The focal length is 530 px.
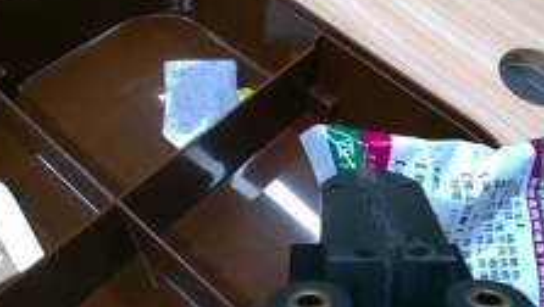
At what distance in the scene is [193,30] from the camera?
0.33m

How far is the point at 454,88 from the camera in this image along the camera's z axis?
1.048ft

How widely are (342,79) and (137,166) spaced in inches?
4.44

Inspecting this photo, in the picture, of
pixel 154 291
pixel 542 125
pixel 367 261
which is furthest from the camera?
pixel 542 125

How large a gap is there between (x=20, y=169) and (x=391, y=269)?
24.4 centimetres

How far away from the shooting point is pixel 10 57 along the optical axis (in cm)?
28.9

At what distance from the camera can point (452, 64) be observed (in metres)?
0.33

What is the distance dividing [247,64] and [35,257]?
0.498ft

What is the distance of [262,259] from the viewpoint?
0.25 meters

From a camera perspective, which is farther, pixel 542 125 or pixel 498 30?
pixel 498 30

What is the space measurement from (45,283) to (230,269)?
78 mm

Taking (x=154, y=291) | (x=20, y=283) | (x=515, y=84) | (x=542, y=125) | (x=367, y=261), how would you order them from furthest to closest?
(x=515, y=84) > (x=542, y=125) > (x=154, y=291) > (x=20, y=283) > (x=367, y=261)

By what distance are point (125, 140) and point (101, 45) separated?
71mm

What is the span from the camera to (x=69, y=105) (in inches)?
11.67

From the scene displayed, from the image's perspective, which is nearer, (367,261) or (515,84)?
(367,261)

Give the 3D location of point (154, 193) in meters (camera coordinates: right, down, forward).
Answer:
(-0.049, 0.017, 0.229)

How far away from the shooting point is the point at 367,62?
0.25m

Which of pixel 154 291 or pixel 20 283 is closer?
pixel 20 283

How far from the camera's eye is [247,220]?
0.26 m

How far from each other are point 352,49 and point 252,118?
2.26 inches

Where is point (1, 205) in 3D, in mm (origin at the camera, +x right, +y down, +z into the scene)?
(-124, 25, 256)

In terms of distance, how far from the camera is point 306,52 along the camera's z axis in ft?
0.85

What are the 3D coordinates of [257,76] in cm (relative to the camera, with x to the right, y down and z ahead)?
(-0.7, -4.4, 31.0)
